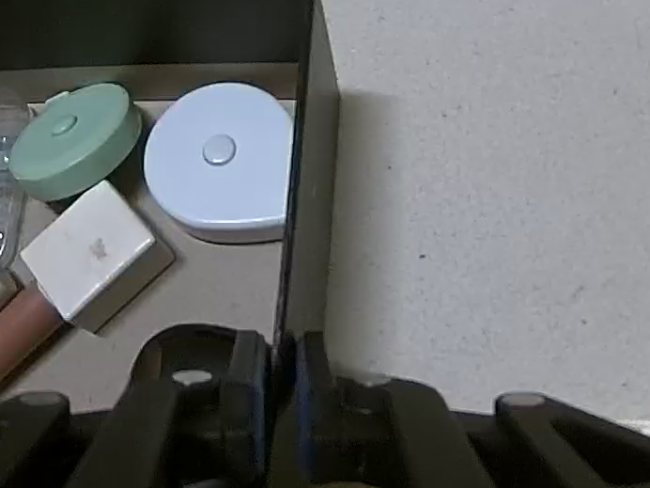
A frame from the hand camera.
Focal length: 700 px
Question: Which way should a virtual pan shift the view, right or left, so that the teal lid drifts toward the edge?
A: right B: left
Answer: A

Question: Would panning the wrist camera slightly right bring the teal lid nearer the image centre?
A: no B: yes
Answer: A

